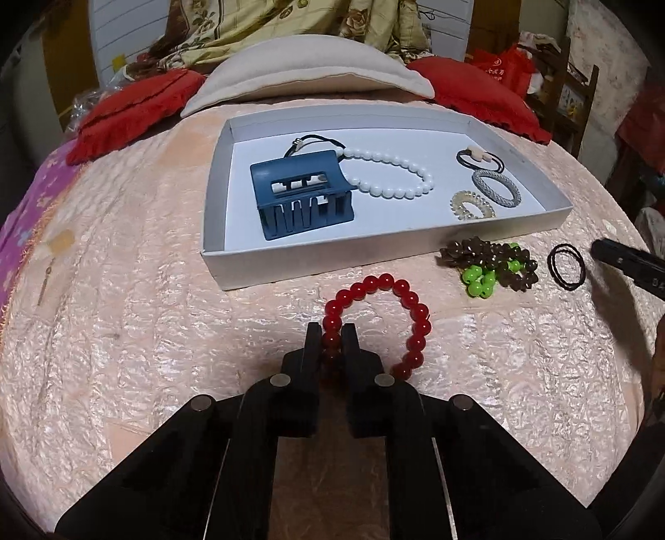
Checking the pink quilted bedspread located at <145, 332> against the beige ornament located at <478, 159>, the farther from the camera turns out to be the beige ornament.
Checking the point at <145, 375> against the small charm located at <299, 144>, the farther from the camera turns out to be the small charm located at <299, 144>.
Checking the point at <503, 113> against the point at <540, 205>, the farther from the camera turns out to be the point at <503, 113>.
